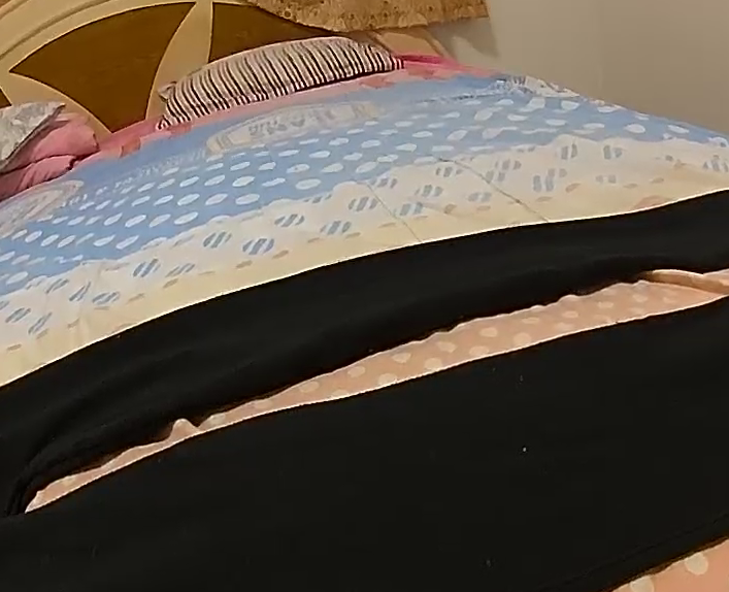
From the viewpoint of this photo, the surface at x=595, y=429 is 27 cm away.
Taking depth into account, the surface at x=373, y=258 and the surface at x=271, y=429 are 21 cm apart.
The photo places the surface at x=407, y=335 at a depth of 36 cm.
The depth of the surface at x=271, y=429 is 30 cm.
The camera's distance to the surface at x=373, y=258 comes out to 47 cm.
